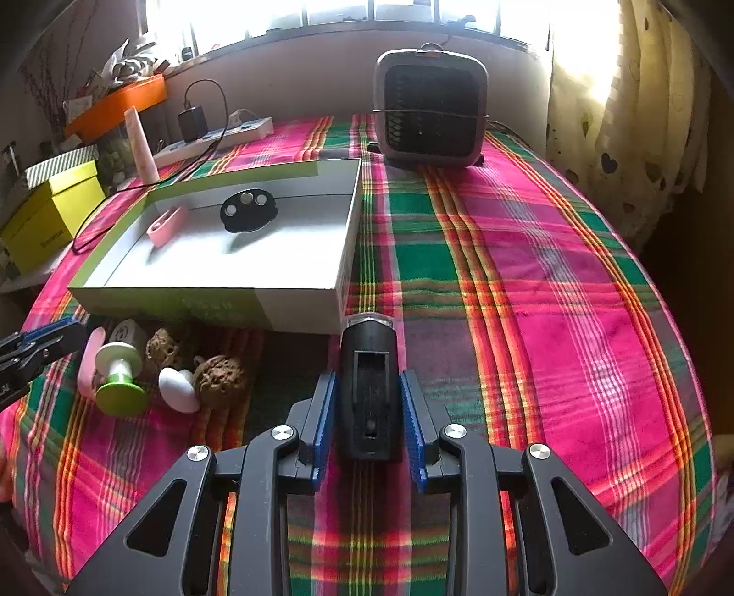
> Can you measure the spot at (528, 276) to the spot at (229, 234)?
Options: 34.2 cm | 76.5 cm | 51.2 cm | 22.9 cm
22.9 cm
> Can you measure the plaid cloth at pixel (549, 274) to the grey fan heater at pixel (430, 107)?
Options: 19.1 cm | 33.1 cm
19.1 cm
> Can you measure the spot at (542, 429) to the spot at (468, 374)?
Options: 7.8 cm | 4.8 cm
4.8 cm
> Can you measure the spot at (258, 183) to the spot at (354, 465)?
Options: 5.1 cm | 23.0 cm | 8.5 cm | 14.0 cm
23.0 cm
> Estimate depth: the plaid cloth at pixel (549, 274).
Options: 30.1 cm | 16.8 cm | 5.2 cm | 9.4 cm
16.8 cm
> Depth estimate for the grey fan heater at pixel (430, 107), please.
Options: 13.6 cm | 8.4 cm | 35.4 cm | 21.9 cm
21.9 cm
